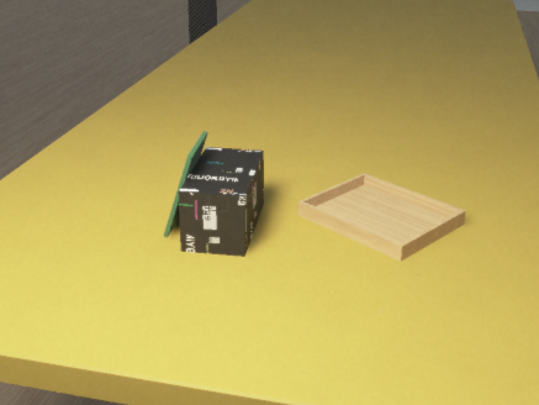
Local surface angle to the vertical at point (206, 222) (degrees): 0 deg
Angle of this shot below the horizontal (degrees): 26 deg
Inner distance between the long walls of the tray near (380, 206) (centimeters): 10 cm
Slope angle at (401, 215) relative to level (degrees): 0 deg
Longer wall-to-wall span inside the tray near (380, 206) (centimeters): 13 cm
